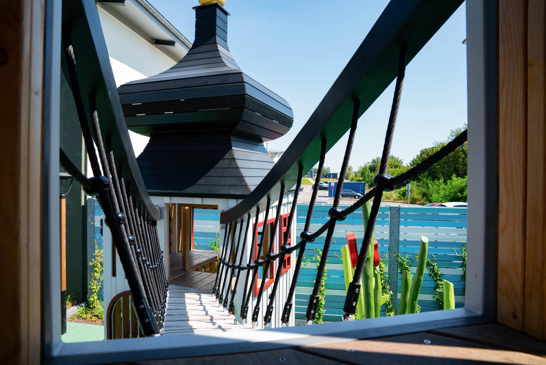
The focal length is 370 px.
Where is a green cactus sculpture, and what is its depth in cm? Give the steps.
Position in the image: (368, 269)
Edge pixels: (366, 201), (369, 317)
Size in pixels = sqrt((369 - 366)^2 + (317 - 201)^2) = 116 px
Real size: about 150.0 cm
Distance from the camera = focal length * real size / size in pixels = 370 * 150.0 / 116 = 478.4 cm
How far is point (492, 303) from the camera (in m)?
1.421
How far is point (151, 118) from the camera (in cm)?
535.2
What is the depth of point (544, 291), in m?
1.296
